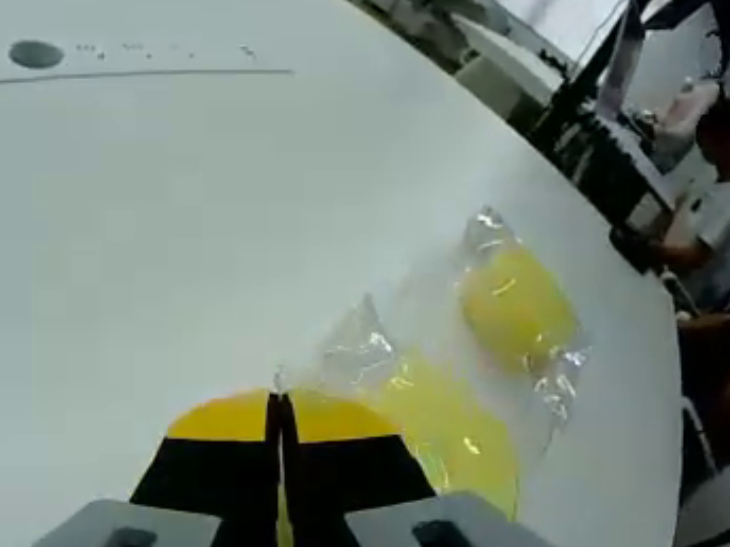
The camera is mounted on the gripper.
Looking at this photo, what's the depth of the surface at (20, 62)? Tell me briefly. 205 millimeters from the camera.
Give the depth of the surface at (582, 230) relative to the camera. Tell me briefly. Looks like 576 millimeters.
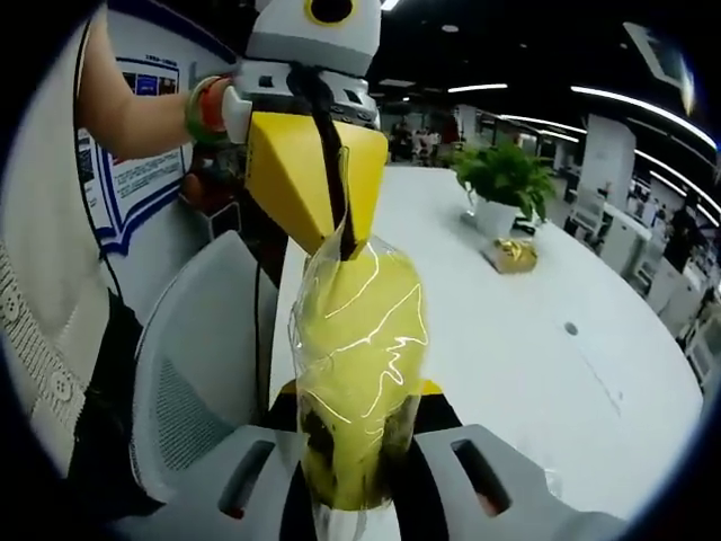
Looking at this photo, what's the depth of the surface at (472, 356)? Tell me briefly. 340 millimeters from the camera.
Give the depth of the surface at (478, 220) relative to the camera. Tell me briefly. Looks like 724 millimeters.
